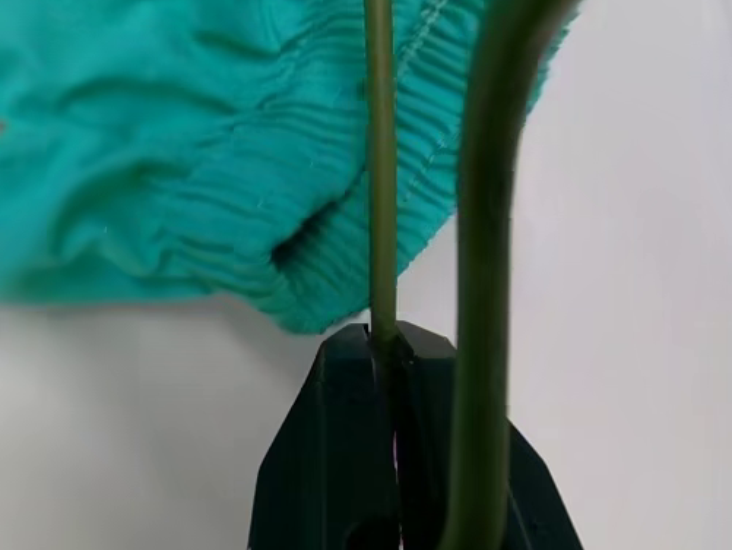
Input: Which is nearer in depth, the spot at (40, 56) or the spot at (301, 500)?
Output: the spot at (301, 500)
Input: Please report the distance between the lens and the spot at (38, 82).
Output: 0.110 metres
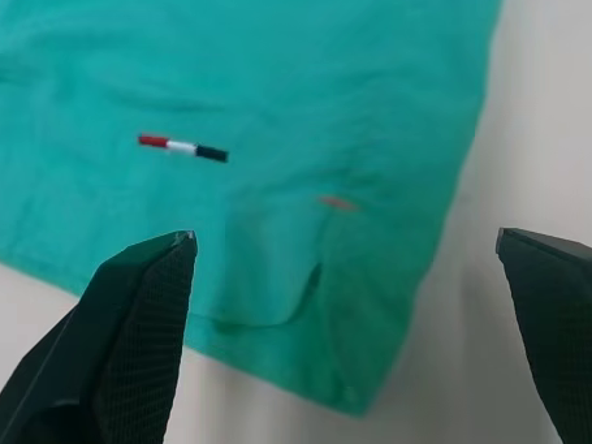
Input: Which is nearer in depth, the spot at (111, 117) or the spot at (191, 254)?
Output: the spot at (191, 254)
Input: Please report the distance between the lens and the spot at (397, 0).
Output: 0.134 metres
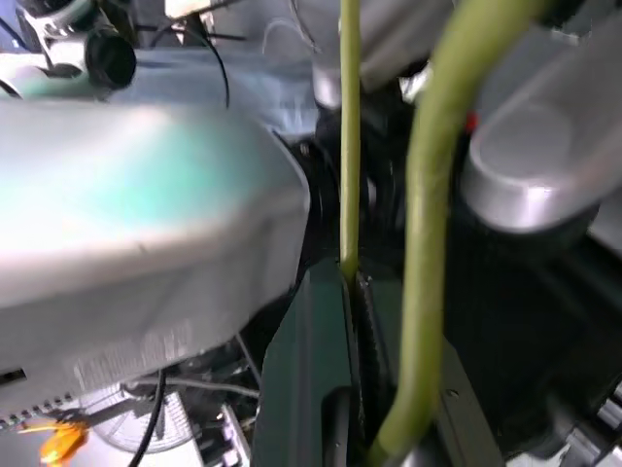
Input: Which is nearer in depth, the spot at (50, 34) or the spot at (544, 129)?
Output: the spot at (544, 129)
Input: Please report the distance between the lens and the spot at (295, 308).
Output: 0.076 metres
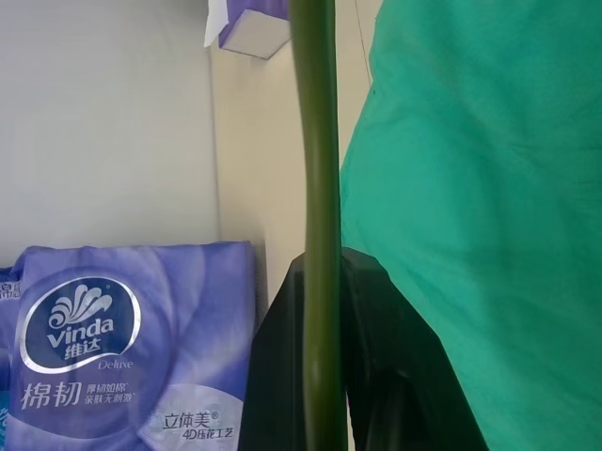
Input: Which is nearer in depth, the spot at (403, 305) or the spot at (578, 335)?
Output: the spot at (403, 305)
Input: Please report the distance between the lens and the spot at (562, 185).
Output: 0.136 metres
